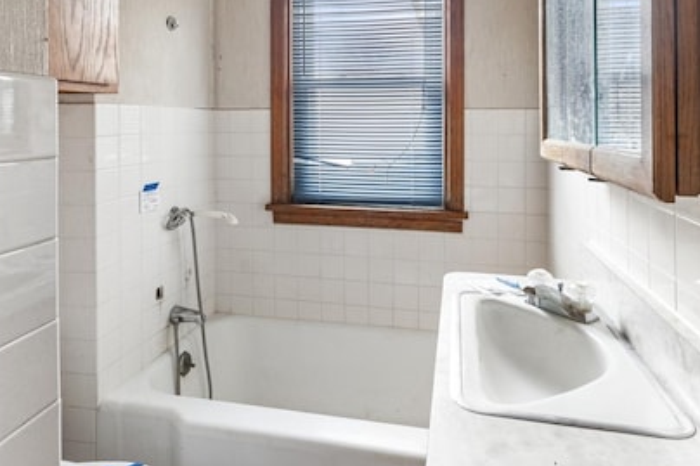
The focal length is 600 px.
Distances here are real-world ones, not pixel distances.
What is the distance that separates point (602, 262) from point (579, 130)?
473 millimetres

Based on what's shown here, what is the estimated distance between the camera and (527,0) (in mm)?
2627

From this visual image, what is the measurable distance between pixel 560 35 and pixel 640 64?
0.69 metres

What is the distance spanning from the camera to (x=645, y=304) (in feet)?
4.02

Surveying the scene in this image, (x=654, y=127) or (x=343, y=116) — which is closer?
(x=654, y=127)

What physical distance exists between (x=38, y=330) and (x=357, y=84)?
242 cm

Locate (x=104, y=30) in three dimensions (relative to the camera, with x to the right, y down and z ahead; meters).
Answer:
(-0.57, -0.47, 1.41)

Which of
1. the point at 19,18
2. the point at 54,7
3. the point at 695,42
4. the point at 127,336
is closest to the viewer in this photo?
the point at 19,18

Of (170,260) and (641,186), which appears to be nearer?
(641,186)

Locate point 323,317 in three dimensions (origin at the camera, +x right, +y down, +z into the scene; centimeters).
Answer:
(-13, 41, 287)

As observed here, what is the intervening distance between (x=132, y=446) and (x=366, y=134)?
1.69m

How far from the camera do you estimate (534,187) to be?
2.67 m

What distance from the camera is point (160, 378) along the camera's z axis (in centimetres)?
235

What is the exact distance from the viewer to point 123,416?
79.0 inches

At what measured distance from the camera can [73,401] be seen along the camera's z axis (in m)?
2.05

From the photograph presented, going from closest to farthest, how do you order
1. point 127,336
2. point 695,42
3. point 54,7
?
point 695,42, point 54,7, point 127,336

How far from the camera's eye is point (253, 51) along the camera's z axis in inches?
114

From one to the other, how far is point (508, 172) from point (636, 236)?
4.69ft

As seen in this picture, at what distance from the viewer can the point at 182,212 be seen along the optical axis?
259cm

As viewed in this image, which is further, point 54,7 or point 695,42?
point 54,7

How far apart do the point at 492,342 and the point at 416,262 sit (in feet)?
4.11

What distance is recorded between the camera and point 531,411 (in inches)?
39.7

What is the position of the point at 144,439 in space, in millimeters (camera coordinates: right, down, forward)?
(-690, 693, 1968)
